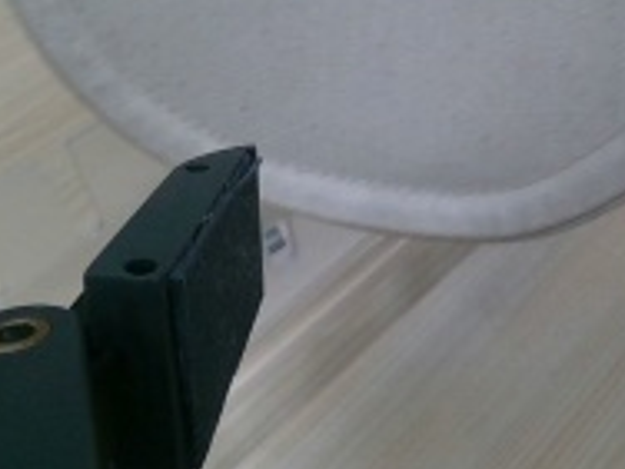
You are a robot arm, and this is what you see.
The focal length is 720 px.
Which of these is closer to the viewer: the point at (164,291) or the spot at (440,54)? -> point at (164,291)
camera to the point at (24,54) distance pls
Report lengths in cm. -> 40
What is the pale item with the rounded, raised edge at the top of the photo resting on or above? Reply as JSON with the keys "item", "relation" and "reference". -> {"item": "pale item with a rounded edge", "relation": "on or above", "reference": "light wood-grain surface"}
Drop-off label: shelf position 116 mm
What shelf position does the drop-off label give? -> The drop-off label gives a shelf position of 116 mm.
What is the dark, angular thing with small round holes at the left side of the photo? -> A gripper finger.
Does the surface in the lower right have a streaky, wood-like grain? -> Yes, it does.
